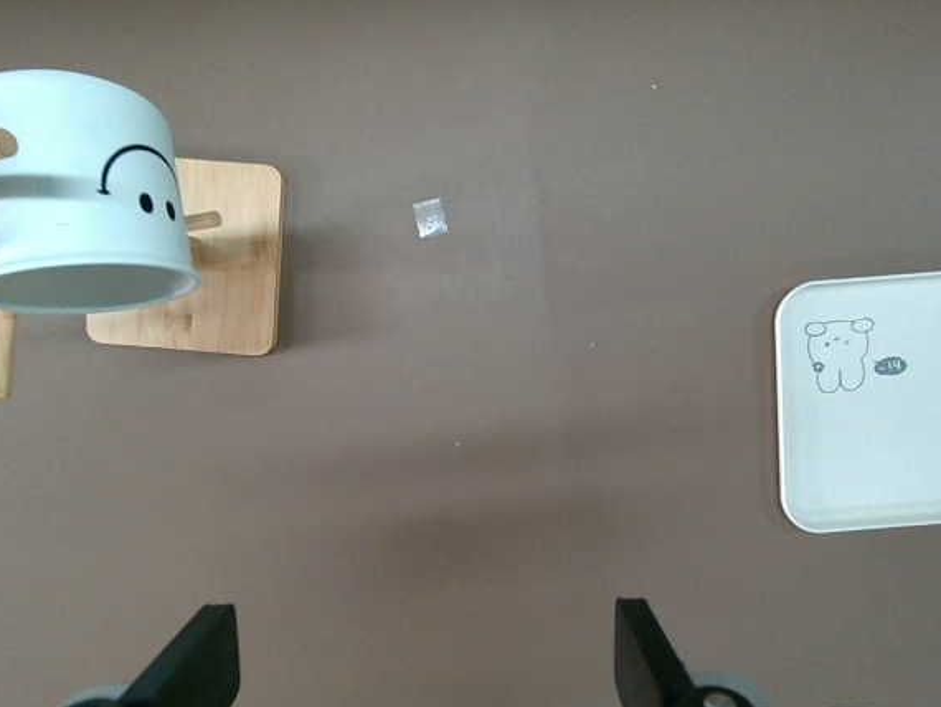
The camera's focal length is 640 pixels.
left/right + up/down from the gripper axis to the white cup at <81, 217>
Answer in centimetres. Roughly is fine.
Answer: The gripper should go 15 centimetres left and 12 centimetres up.
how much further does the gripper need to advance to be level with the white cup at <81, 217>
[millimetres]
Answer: The white cup at <81, 217>: 107 millimetres.
